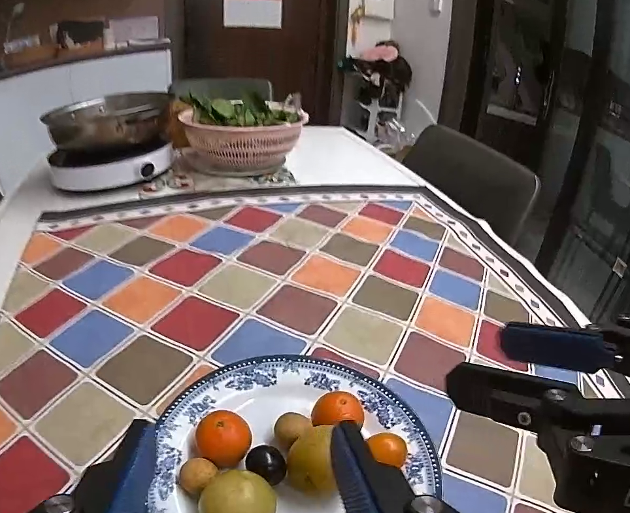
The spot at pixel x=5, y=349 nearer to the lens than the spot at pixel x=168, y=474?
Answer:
no
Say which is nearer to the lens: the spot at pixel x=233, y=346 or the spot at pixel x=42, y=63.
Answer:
the spot at pixel x=233, y=346
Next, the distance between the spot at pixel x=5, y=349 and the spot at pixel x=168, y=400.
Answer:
~19.5 cm
